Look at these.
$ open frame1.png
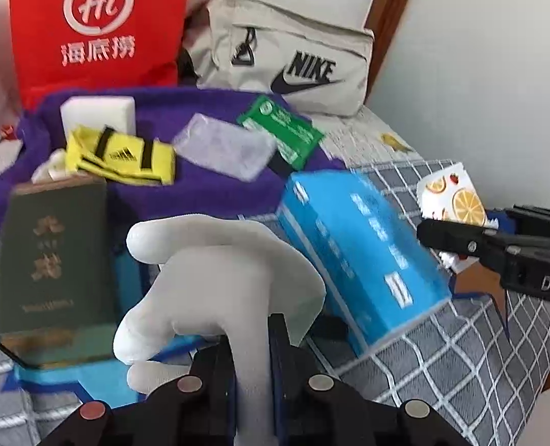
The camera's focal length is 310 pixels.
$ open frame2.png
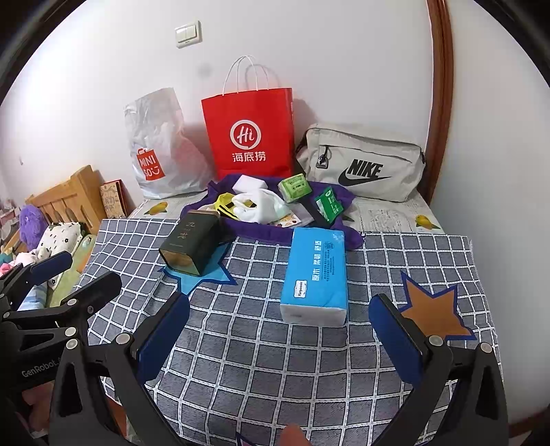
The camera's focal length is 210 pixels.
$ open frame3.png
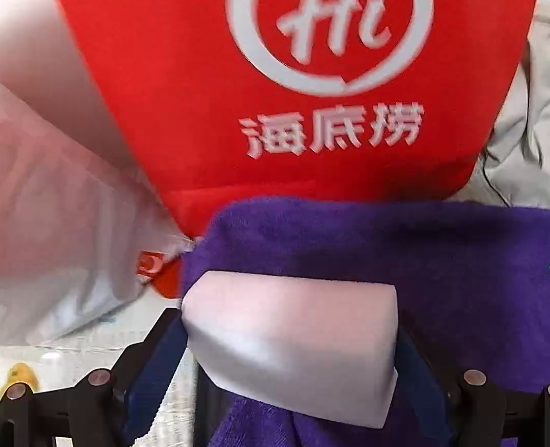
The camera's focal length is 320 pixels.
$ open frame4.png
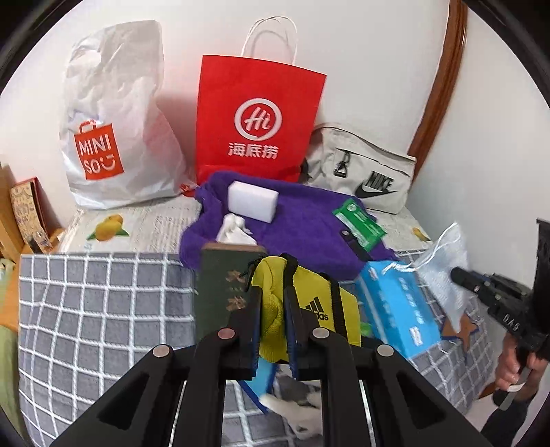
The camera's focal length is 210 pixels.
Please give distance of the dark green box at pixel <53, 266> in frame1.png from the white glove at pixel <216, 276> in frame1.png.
0.109 meters
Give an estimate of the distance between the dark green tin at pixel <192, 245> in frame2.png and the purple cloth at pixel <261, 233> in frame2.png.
0.138 meters
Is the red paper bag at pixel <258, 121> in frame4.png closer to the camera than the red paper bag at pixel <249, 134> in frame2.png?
yes
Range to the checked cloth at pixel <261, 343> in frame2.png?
0.268 meters
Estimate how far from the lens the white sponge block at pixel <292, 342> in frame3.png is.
0.091 meters
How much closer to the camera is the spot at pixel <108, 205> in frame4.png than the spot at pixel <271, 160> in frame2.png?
0.240 meters
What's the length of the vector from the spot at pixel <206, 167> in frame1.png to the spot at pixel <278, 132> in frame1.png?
0.115 meters
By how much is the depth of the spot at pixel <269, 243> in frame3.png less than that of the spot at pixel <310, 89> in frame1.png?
0.267 meters
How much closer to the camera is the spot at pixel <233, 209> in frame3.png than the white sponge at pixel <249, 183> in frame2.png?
0.328 meters
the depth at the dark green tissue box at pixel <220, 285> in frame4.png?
0.207 meters
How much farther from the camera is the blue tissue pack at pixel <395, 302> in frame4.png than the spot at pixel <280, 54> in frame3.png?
0.122 meters
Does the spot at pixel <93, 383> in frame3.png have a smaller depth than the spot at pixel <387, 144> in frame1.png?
yes
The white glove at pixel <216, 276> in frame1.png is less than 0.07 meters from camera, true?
no
